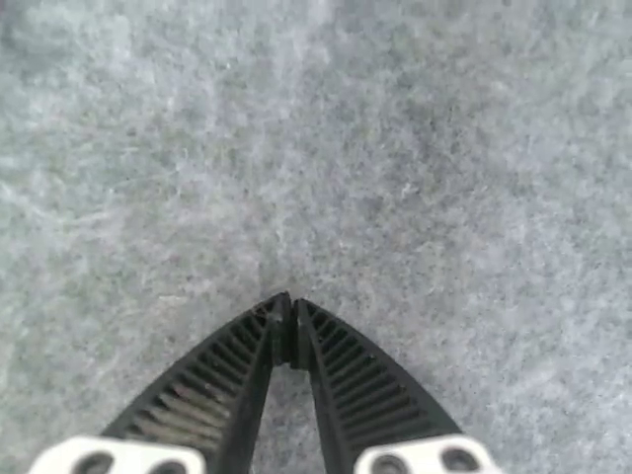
Q: Find the difference in distance from the camera, the surface at <567, 405> versus the surface at <282, 376>. Tell me briefly.
A: The surface at <567, 405> sits deeper in the scene than the surface at <282, 376>, by 2.4 cm.
Q: Find the difference in distance from the camera, the surface at <539, 85> versus the surface at <17, 422>. Tell me briefly.
A: The surface at <539, 85> sits deeper in the scene than the surface at <17, 422>, by 2.8 cm.
Q: distance from camera to the surface at <212, 286>? Tell me briefly.
A: The estimated depth of the surface at <212, 286> from the camera is 11.4 cm.
Q: Quick one: depth of the surface at <425, 299>? Tell me briefly.
A: The depth of the surface at <425, 299> is 12.9 cm.
Q: What is the depth value of the surface at <397, 185>? Tell me briefly.
A: The depth of the surface at <397, 185> is 12.5 cm.
